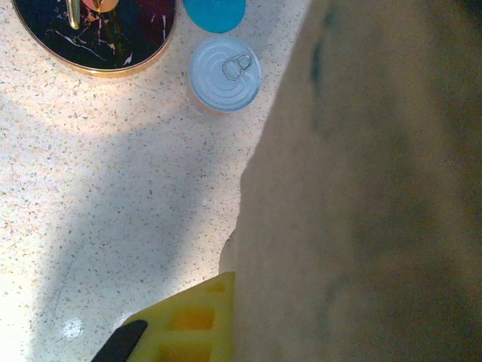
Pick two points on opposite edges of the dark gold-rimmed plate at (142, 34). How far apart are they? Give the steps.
True size ≈ 12.7 cm
Edge pixels: (34, 39), (169, 39)
Size in pixels = 169 − 34 = 135 px
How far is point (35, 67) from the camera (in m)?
0.30
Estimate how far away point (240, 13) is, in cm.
35.1
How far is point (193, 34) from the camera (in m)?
0.34
